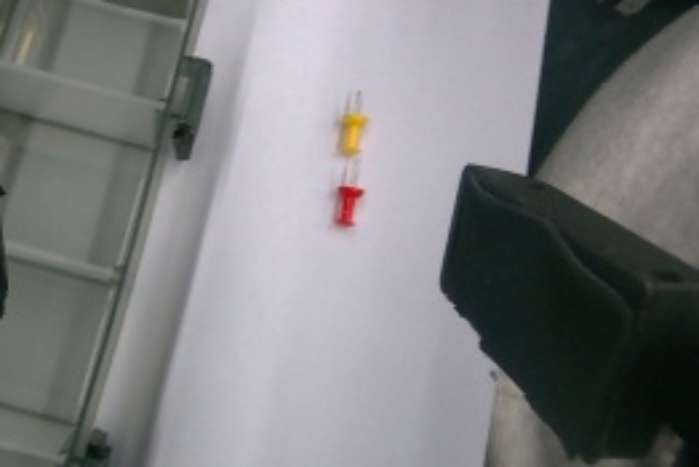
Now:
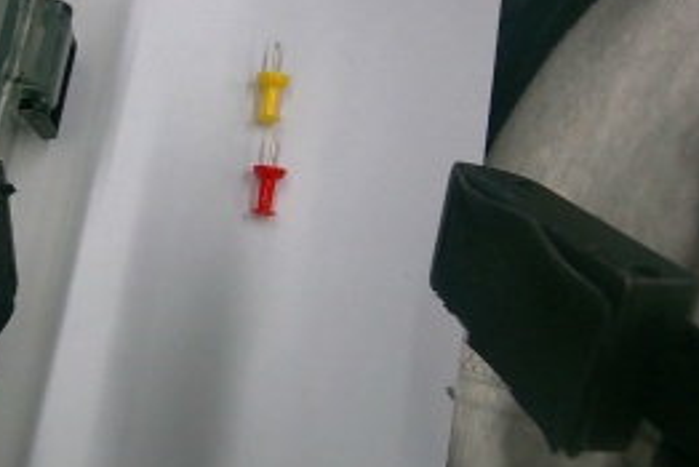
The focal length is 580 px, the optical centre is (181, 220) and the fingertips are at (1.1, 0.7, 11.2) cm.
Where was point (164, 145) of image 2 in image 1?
[267, 168]
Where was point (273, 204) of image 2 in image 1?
[353, 216]
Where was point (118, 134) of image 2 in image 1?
[234, 159]
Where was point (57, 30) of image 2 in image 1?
[203, 81]
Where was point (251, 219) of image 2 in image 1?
[335, 229]
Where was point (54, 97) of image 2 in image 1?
[198, 129]
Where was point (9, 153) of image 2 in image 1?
[161, 171]
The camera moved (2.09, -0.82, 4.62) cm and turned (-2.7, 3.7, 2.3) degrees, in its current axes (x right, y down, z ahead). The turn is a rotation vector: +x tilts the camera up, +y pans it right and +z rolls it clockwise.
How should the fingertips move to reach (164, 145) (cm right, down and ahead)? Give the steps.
In image 1: (267, 168)
Lens distortion: small
Corrected for the turn = (267, 168) rotated by (2.7, -3.7, -2.3) degrees = (227, 138)
Disparity in x = 227 - 164 = 63 px
Pixels from centre = 227 - 181 = 46 px
Depth = (focal length * move right - pixels from centre * move ahead) / disparity = (580 * 2.09 - 46 * 4.62) / 63 = (1212.2 - 212.52) / 63 = 999.68 / 63 = 15.9 cm
Right of the camera = (x - centre x) * depth / focal length = (164 - 181) * 15.9 / 580 = -0.5 cm
Down from the camera = (y - centre y) * depth / focal length = (145 - 220) * 15.9 / 580 = -2.1 cm
From the fingertips = (right, down, depth) - fingertips = (-0.5, -2.1, 15.9) - (1.1, 0.7, 11.2) = (-1.6, -2.8, 4.7) cm
Would the fingertips close on that exact spot? no
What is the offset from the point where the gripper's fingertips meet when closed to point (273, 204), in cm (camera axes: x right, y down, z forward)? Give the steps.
In image 1: (353, 216)
Lens distortion: small
Corrected for the turn = (353, 216) rotated by (2.7, -3.7, -2.3) degrees = (312, 183)
Disparity in x = 312 - 273 = 39 px
Pixels from centre = 312 - 181 = 131 px
Depth = (focal length * move right - pixels from centre * move ahead) / disparity = (580 * 2.09 - 131 * 4.62) / 39 = (1212.2 - 605.22) / 39 = 606.98 / 39 = 15.6 cm
Right of the camera = (x - centre x) * depth / focal length = (273 - 181) * 15.6 / 580 = 2.5 cm
Down from the camera = (y - centre y) * depth / focal length = (204 - 220) * 15.6 / 580 = -0.4 cm
From the fingertips = (right, down, depth) - fingertips = (2.5, -0.4, 15.6) - (1.1, 0.7, 11.2) = (1.4, -1.1, 4.4) cm
Would the fingertips close on that exact spot? no
